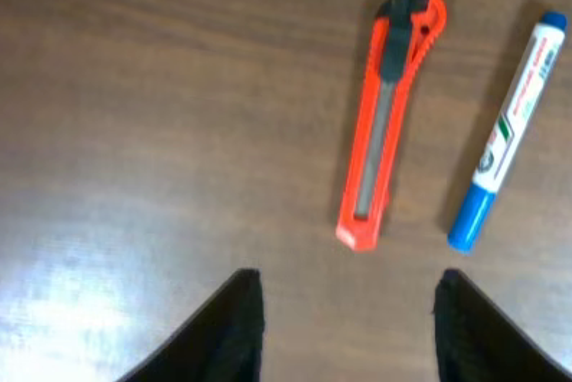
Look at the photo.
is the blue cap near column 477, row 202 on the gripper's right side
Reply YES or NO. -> YES
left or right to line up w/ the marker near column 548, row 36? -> right
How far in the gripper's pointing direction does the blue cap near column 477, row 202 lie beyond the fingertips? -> ~142 millimetres
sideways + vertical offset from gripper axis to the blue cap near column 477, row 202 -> right 68 millimetres, down 79 millimetres
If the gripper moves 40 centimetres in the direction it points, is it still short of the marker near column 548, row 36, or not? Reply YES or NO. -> NO
